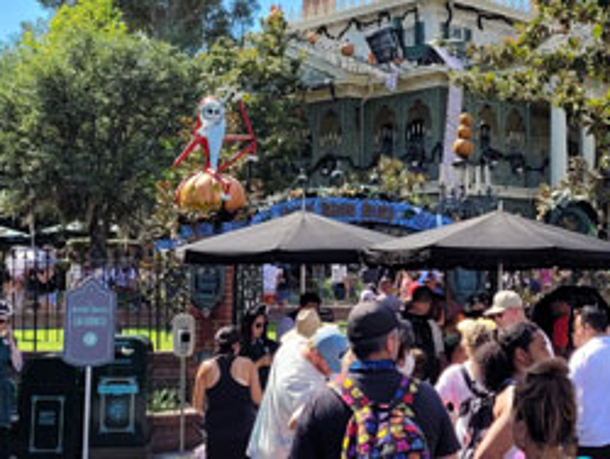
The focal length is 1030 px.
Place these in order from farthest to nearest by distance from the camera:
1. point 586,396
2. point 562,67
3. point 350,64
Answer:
point 350,64 > point 562,67 > point 586,396

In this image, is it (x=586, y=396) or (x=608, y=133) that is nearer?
(x=586, y=396)

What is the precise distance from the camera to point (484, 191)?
35.9 metres

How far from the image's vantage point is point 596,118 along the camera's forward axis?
1633cm

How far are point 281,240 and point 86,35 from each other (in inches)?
882

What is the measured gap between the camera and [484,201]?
24.0 metres

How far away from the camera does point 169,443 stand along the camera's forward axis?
39.7 feet

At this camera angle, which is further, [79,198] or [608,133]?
[79,198]

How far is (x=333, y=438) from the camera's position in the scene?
13.8ft

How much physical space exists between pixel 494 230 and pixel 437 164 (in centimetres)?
2767

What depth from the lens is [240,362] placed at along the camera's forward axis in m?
7.24

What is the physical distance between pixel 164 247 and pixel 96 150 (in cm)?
1758

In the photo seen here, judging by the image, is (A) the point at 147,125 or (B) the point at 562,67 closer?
(B) the point at 562,67

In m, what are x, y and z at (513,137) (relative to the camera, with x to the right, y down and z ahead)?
(8.62, -3.78, 41.98)

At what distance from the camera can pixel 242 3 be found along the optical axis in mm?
41666

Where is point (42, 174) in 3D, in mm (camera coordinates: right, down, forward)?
(-7645, -1640, 30981)

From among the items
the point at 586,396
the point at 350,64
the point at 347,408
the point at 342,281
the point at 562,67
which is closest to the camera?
the point at 347,408

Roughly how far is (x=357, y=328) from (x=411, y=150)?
34962mm

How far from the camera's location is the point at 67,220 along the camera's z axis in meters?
33.4

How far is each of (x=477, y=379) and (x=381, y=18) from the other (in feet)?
129

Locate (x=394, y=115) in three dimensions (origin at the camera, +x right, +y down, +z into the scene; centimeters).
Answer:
(355, -452, 4070)

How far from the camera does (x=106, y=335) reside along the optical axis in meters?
10.1

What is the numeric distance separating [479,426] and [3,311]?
18.4 feet
